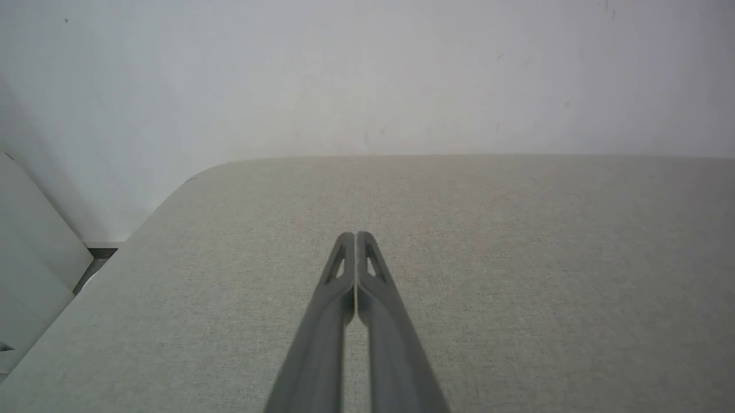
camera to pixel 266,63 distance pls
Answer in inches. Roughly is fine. About 20 inches.
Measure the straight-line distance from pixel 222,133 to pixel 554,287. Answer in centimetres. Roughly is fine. About 62 centimetres.
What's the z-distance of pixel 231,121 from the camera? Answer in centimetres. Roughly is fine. About 58 centimetres.
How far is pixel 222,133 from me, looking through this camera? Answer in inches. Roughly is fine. About 23 inches.
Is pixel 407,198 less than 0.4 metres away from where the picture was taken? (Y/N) Y.
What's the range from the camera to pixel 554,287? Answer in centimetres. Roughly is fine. About 21 centimetres.
